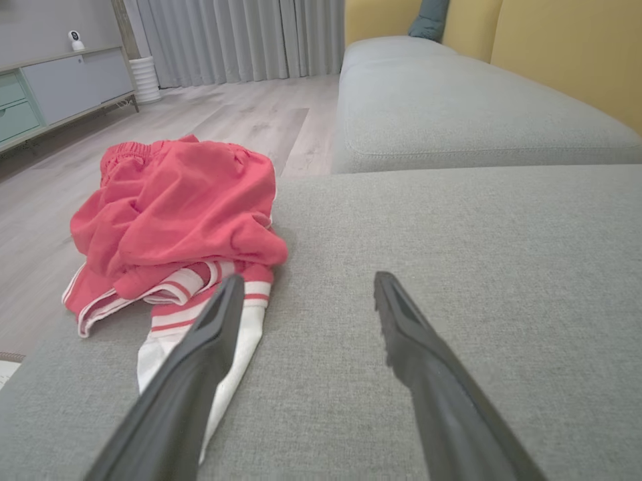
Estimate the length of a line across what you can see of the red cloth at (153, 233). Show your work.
Physical size: about 15.8 cm
Opposite edges: (75, 243), (270, 220)
Size in pixels = sqrt((270 - 75)^2 + (243 - 220)^2) = 196 px
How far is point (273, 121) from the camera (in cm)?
207.6
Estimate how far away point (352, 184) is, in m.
0.40
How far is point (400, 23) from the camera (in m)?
2.26
